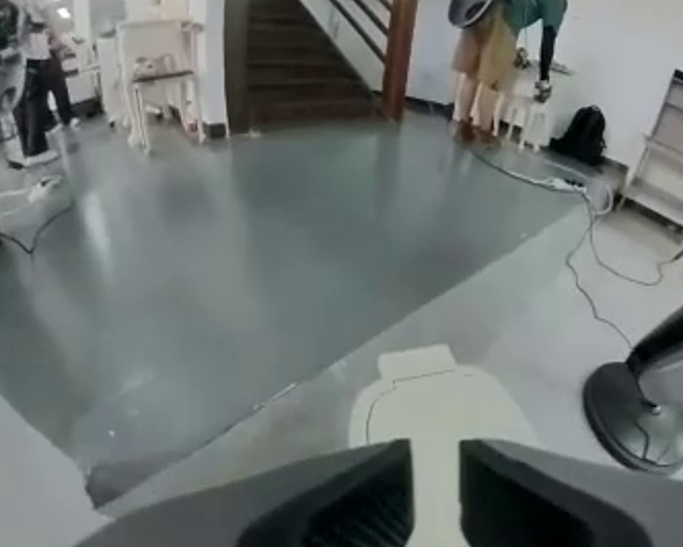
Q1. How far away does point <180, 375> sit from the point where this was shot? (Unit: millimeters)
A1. Roughly 503 mm.

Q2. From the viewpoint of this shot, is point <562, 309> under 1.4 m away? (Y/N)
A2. Y.

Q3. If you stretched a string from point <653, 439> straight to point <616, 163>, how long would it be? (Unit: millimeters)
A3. Roughly 2695 mm.

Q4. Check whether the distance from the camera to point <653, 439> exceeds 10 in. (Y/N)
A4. Y.

